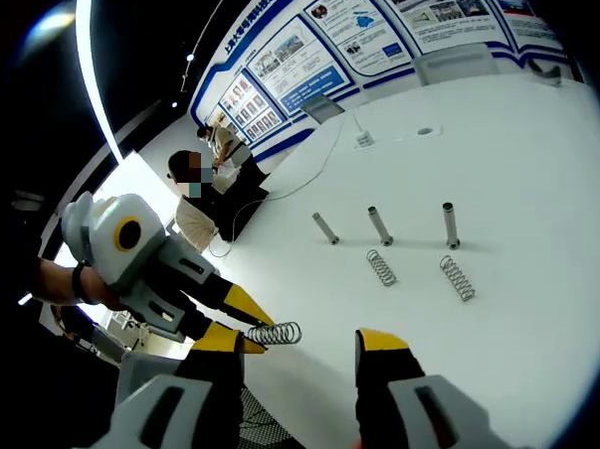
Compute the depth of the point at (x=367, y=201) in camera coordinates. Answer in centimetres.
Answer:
34.7 centimetres
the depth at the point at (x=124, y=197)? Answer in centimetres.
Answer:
11.5 centimetres
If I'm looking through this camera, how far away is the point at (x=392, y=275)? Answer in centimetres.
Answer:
21.3 centimetres
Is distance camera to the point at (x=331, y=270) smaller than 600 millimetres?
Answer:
yes
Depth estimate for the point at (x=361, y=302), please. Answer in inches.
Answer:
8.5 inches
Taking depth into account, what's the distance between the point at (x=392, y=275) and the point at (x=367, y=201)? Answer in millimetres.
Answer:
167 millimetres
